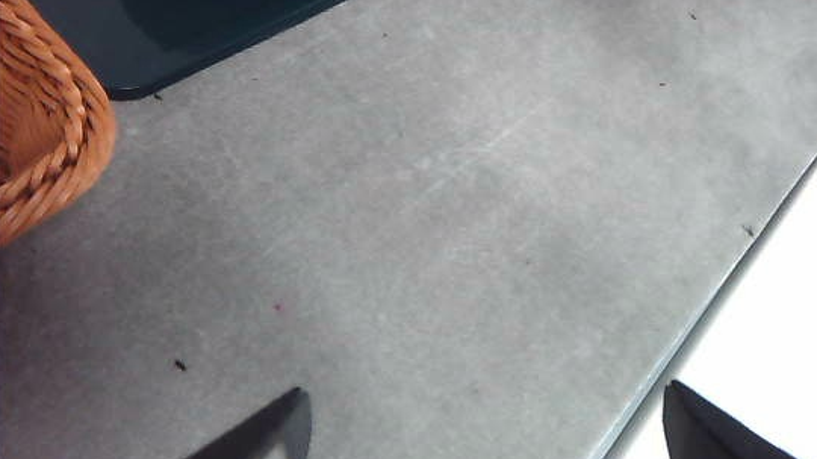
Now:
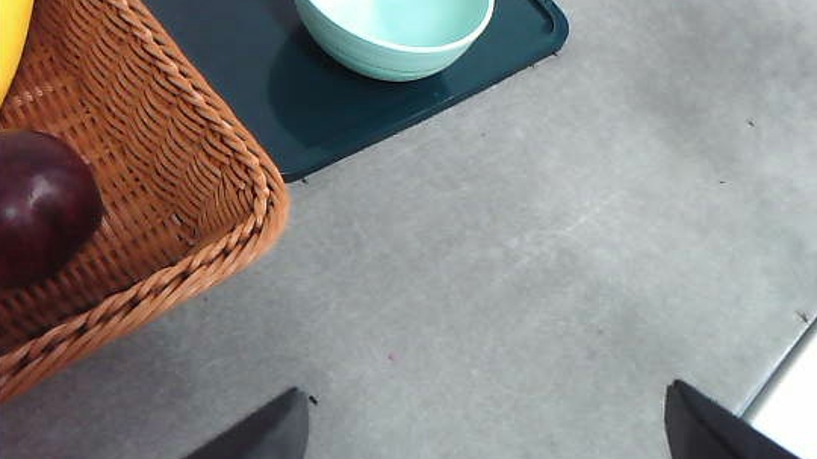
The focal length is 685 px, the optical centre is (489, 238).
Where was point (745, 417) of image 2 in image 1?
[687, 344]
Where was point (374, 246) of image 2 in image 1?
[252, 174]
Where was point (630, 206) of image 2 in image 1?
[559, 116]
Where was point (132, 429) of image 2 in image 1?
out of view
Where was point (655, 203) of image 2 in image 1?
[588, 111]
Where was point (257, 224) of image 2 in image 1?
[71, 155]
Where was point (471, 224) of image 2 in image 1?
[373, 144]
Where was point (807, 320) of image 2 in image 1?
[752, 234]
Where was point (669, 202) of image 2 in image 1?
[604, 109]
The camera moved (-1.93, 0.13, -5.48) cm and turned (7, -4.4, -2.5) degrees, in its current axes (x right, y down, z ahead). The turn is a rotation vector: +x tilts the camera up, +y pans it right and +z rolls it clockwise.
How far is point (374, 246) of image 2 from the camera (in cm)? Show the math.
Match in image 1: (252, 174)
Lens distortion: small
Corrected for the turn = (252, 174) rotated by (-7, 4.4, 2.5) degrees = (312, 250)
Disparity in x = 312 - 374 = -62 px
Pixels from centre = 312 - 489 = -177 px
Depth = (focal length * move right - pixels from centre * move ahead) / disparity = (685 * (-1.93) - (-177) * (-5.48)) / (-62) = (-1322.05 - 969.96) / (-62) = -2292.01 / (-62) = 37.0 cm
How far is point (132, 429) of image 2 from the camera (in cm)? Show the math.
Match in image 1: out of view, so can't triangulate
Depth by eye ~ 29.6 cm
